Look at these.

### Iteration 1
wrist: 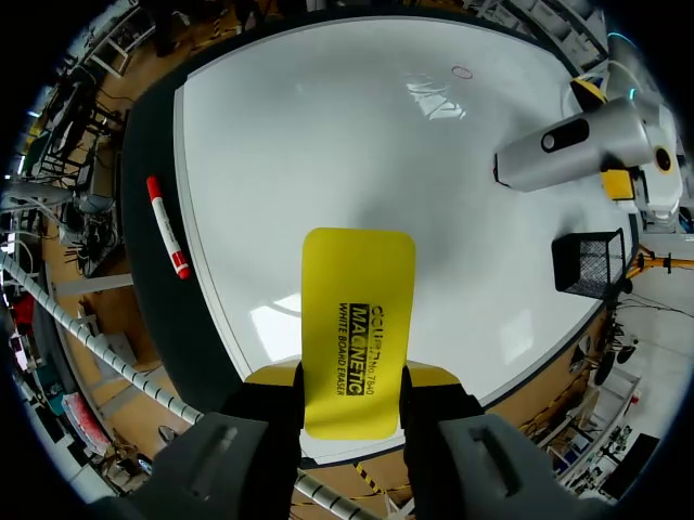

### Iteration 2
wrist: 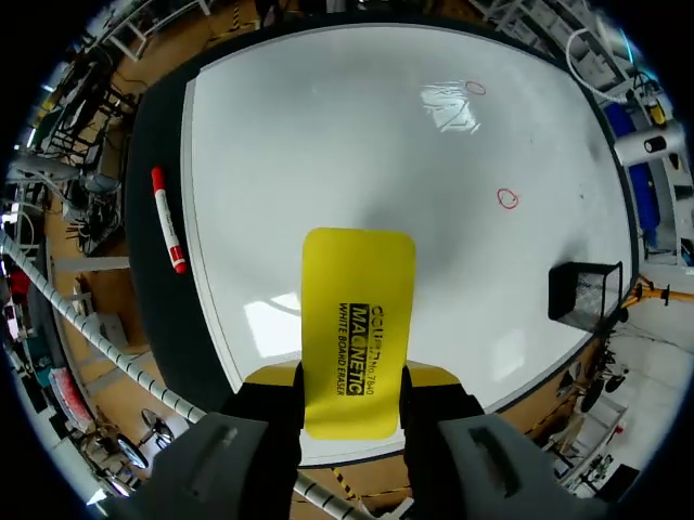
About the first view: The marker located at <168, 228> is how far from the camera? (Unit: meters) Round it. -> 0.19
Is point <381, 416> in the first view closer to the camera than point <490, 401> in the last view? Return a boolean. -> True
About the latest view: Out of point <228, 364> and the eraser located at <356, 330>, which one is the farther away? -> point <228, 364>
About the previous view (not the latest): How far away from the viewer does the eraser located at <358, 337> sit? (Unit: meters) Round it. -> 0.09
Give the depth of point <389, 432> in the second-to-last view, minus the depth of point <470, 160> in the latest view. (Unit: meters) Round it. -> -0.11
